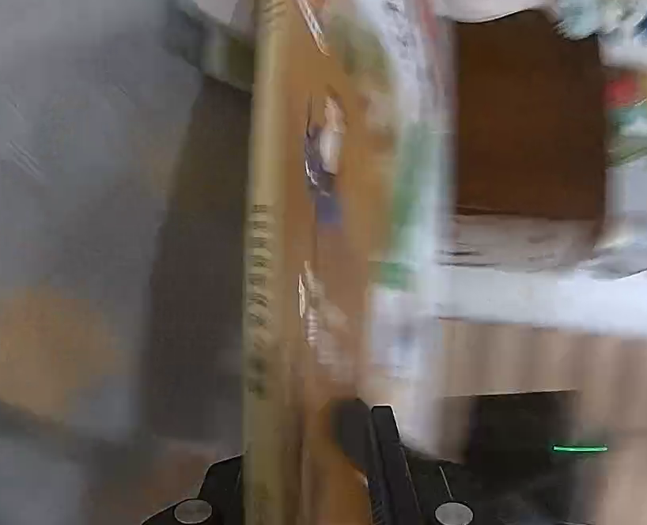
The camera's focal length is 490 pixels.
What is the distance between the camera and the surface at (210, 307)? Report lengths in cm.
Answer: The depth is 19.4 centimetres.
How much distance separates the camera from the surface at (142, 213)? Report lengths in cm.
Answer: Looks like 15.6 centimetres.
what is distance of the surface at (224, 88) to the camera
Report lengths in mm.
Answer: Looks like 189 millimetres.
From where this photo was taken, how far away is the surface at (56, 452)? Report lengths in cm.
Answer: Maybe 12.4 centimetres.
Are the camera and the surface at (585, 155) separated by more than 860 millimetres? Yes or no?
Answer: No
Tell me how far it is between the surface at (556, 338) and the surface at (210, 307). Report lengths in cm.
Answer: It's about 176.5 centimetres.
